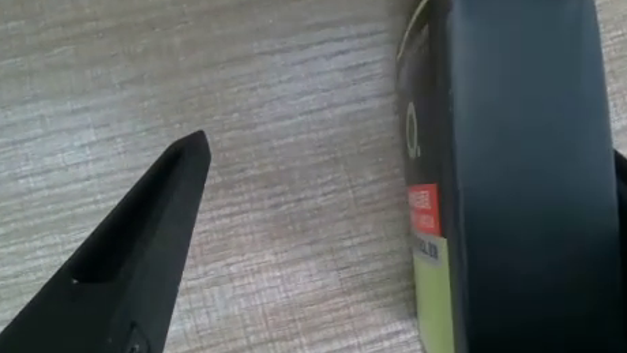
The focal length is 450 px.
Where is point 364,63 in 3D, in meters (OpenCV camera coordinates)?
(0.018, -0.040, 0.156)

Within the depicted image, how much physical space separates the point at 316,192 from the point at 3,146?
0.110m

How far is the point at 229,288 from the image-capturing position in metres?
0.156

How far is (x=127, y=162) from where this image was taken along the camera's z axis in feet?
0.519

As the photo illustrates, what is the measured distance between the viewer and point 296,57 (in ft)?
0.516

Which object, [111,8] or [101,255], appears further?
[111,8]

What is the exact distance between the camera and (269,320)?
0.155 metres

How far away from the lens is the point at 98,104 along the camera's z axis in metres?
0.159

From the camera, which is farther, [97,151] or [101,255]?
[97,151]

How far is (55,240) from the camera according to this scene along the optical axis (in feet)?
0.520

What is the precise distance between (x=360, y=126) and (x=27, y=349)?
0.374 ft

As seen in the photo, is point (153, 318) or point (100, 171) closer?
point (153, 318)

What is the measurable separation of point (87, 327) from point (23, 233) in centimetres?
11.1

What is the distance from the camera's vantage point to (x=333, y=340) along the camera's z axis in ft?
0.503

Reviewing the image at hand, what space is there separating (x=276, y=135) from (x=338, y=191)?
29 mm

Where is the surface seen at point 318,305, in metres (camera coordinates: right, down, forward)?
(0.002, 0.045, 0.154)

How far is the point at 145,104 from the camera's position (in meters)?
0.159

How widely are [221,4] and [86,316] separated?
0.397 feet

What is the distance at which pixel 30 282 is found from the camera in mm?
159

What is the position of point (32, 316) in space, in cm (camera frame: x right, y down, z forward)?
(-4.3, 2.2, 7.1)
